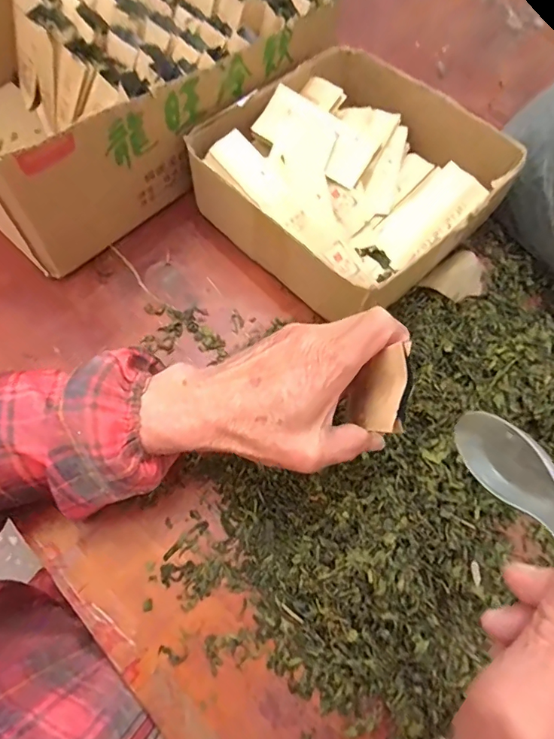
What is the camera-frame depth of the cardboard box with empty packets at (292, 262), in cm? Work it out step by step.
Edges: (252, 92), (440, 262)
Real span parallel to the image plane ≈ 24.1 cm
Apparent span = √((440 − 252)² + (262 − 92)²) = 253 px
Focal length ≈ 460 px
Distance from the camera = focal length × real span ÷ apparent span = 460 × 24.1 ÷ 253 = 43.8 cm
